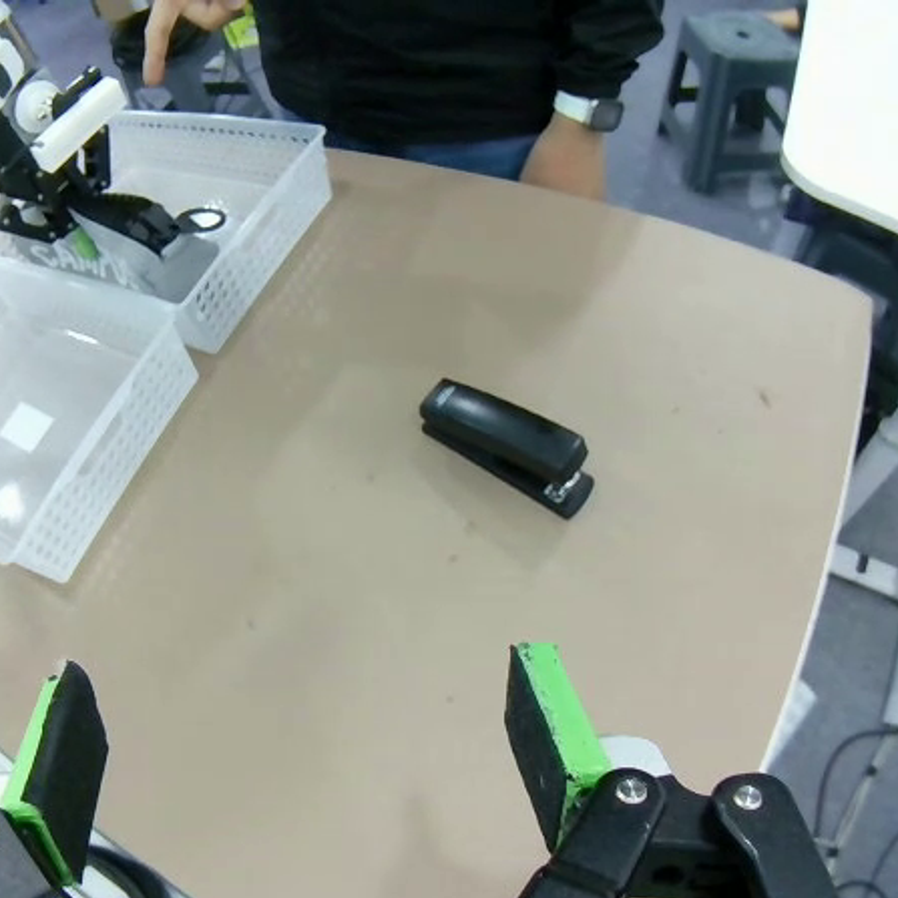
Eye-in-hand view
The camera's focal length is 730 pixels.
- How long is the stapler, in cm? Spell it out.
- Twelve centimetres
